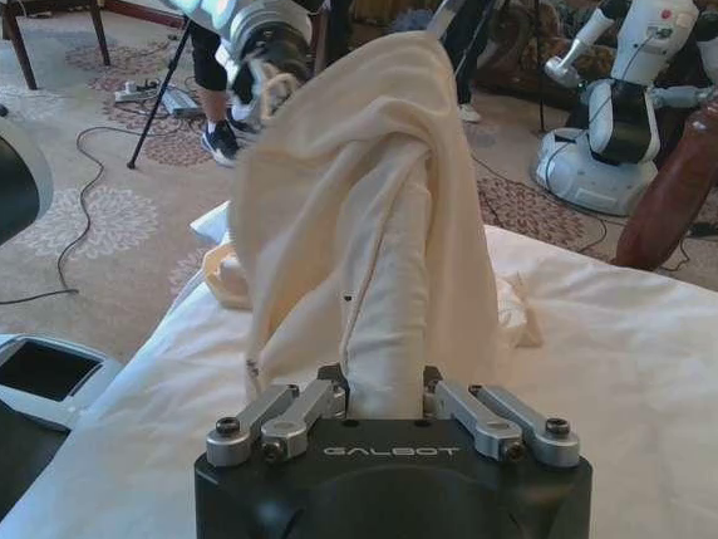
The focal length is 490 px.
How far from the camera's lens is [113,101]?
7.843 feet

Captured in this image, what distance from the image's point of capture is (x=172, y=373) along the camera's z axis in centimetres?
51.6

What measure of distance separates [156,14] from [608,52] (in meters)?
3.230

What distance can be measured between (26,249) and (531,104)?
3304mm

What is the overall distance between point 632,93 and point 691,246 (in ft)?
2.545

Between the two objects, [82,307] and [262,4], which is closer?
[262,4]

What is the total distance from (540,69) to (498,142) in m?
0.914

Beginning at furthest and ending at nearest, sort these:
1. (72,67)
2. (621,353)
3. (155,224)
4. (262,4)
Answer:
(72,67)
(155,224)
(621,353)
(262,4)

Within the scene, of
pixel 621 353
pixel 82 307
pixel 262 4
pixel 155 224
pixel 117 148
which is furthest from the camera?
pixel 117 148

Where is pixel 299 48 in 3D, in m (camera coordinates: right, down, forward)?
(-0.052, -0.192, 0.421)

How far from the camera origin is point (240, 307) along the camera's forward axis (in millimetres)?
598

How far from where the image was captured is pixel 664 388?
59.5cm

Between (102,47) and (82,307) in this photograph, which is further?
(102,47)

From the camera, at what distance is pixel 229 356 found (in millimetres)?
540

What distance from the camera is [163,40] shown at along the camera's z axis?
3257 mm

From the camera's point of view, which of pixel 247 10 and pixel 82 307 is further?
pixel 82 307

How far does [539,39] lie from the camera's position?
3290 mm

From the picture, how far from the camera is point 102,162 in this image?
1.941 m

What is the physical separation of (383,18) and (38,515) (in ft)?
16.344

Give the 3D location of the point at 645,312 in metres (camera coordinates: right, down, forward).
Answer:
(0.413, 0.062, 0.711)

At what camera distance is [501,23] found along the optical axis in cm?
336.6

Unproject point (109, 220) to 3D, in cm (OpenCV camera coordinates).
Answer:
(-85.9, -16.9, 167.1)

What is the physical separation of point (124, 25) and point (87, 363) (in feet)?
10.700
